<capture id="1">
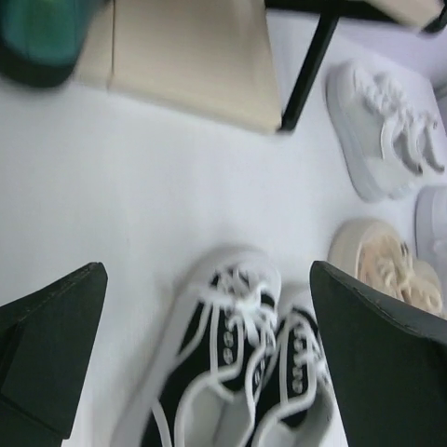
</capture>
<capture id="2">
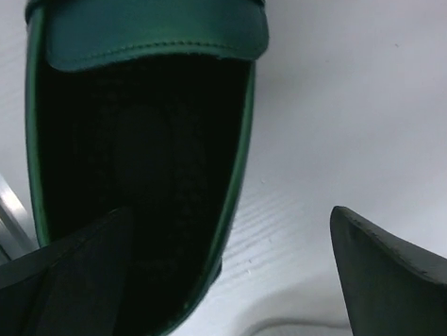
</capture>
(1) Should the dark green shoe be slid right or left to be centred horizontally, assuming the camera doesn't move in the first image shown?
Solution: right
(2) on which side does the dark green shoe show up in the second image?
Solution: left
